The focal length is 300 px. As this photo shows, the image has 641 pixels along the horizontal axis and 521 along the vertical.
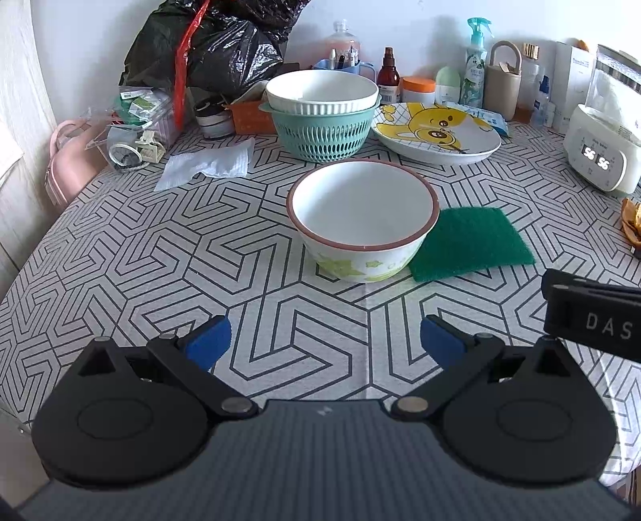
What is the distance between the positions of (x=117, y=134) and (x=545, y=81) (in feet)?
2.65

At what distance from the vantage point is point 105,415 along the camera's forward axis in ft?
0.15

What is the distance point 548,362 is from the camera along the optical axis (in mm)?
66

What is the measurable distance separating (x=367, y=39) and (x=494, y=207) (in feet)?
1.35

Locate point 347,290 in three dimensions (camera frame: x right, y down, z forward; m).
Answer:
(0.018, 0.034, 0.236)

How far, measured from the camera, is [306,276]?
248 millimetres

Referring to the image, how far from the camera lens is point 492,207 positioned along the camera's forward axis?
29.6 centimetres

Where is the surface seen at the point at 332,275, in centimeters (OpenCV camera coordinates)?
(0.7, 2.4, 24.8)

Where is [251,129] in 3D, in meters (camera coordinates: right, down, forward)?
(-0.119, -0.194, 0.458)

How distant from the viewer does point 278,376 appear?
18.7 centimetres

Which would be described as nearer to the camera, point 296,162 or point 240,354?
point 240,354

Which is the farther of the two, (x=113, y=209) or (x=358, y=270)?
(x=113, y=209)

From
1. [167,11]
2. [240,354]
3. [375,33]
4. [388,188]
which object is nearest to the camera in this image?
[240,354]

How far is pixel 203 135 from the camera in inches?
19.57

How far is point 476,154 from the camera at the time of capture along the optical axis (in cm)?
31.5

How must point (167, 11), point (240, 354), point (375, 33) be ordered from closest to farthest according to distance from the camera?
point (240, 354)
point (167, 11)
point (375, 33)

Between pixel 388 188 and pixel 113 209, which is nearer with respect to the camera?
pixel 388 188

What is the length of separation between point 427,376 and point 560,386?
139mm

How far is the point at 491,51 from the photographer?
1.420 feet

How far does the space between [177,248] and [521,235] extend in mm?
360

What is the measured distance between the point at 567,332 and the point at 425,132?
40.8 cm

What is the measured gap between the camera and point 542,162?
377 millimetres

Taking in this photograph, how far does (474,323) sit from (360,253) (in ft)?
0.35
